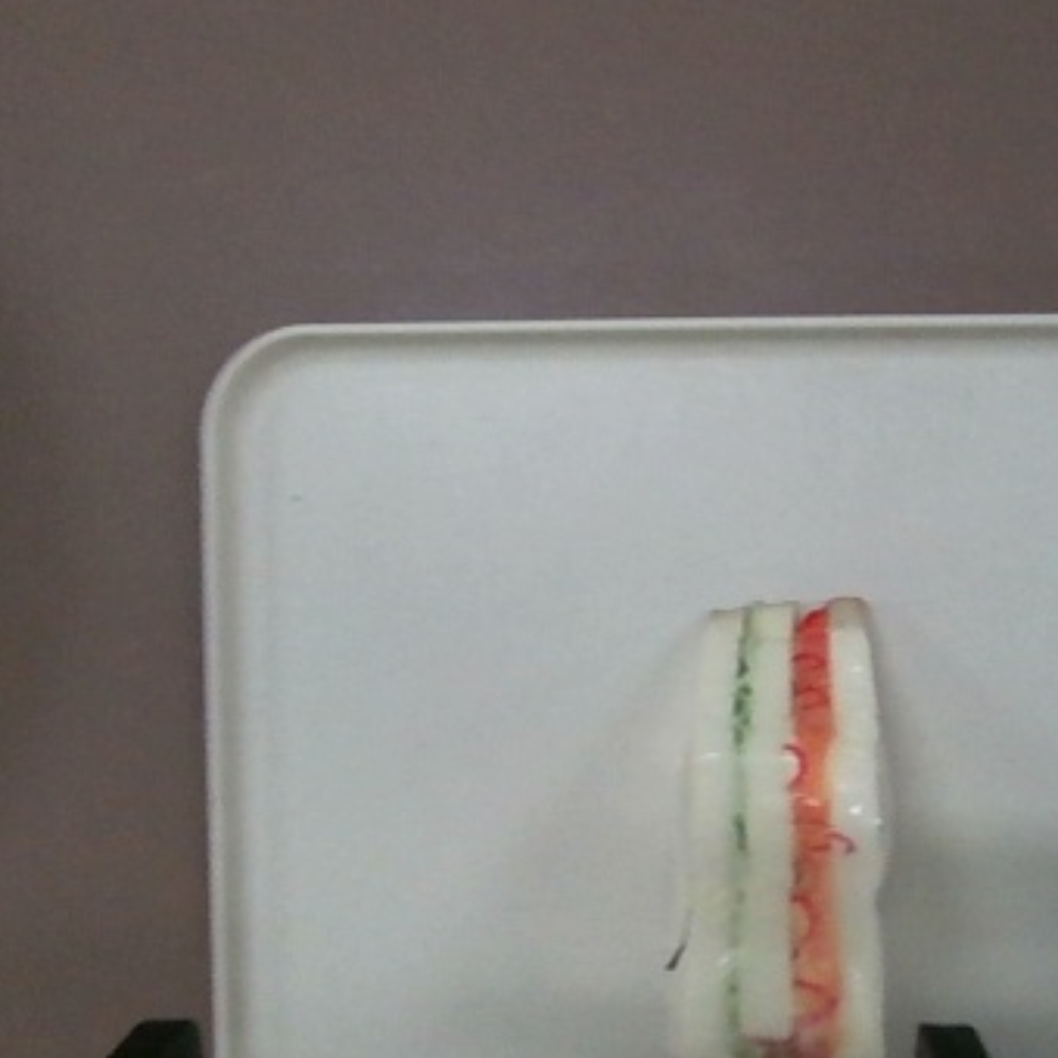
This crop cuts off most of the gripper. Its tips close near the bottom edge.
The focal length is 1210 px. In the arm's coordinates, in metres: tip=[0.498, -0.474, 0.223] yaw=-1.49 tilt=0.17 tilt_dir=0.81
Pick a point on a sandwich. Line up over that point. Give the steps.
Sandwich: at (779, 851)
Where the gripper would land: (680, 829)
Gap right in the image ≈ 0.026 m
Gap up in the image ≈ -0.003 m
Image right, in the arm's axes = (cos(yaw), sin(yaw)) = (cos(-1.49), sin(-1.49)) = (0.081, -0.997)
Image up, in the arm's axes = (-sin(yaw), cos(yaw)) = (0.997, 0.081)
Move = gap right × image right + gap up × image up = 0.026 × (0.081, -0.997) + (-0.003) × (0.997, 0.081) = (-0.001, -0.026) m
Target = tip + move = (0.498, -0.474) + (-0.001, -0.026) = (0.497, -0.500) m
Distance to move = √((-0.001)² + (-0.026)²) = 0.026 m
Already lined up (within 0.02 m)? 0.026 ≥ 0.02, so no
